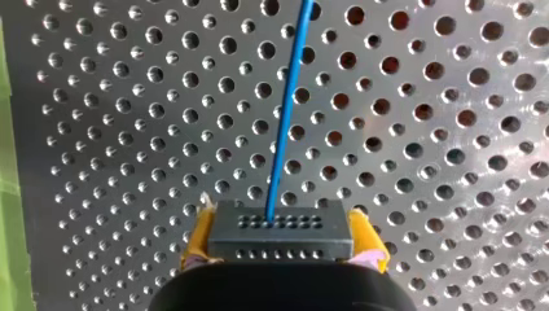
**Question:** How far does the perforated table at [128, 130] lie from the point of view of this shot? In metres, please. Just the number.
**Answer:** 0.228

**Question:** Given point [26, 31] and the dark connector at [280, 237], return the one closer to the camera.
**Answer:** dark connector at [280, 237]

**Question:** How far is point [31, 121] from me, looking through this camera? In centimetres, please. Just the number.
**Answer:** 23.9

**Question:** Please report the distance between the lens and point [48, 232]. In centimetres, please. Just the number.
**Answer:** 27.2

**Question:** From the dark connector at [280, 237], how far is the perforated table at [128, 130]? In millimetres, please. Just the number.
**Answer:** 154

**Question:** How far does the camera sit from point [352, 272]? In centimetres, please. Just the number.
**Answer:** 8.3

